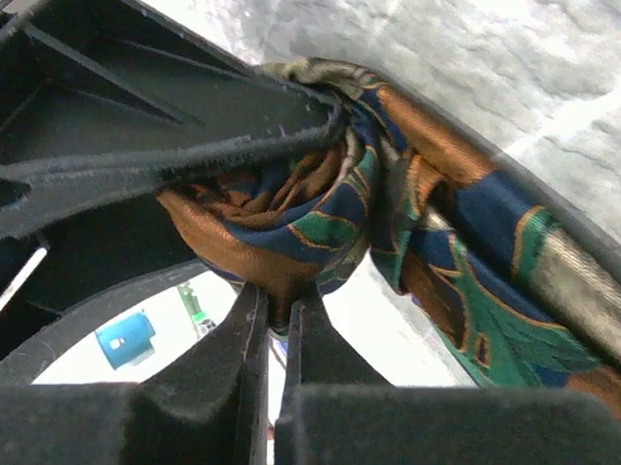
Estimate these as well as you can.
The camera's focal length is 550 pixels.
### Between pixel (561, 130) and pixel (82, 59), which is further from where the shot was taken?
pixel (82, 59)

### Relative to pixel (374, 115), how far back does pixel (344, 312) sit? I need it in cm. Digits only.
11.8

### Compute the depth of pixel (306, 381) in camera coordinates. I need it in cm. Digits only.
7.9

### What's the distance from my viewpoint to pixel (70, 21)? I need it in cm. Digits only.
14.2

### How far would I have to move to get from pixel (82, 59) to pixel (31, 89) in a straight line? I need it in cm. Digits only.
1.7

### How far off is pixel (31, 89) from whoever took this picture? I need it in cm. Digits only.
13.9

